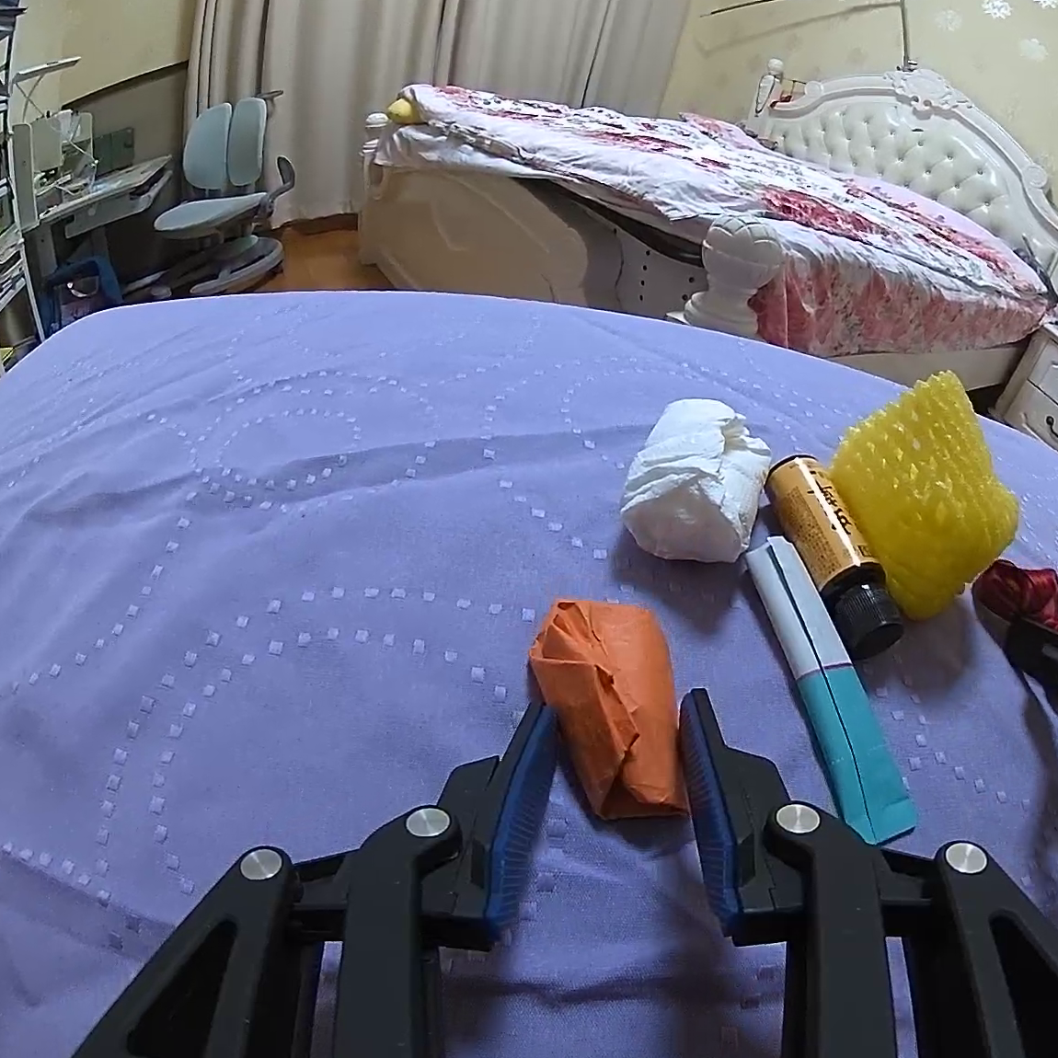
| the white tissue wad at (692, 494) physical width | 4.0 centimetres |
| more remote of the orange wrapper at (600, 661) and the white tissue wad at (692, 494) | the white tissue wad |
| the tufted white headboard at (932, 157) distance to camera | 161.8 centimetres |
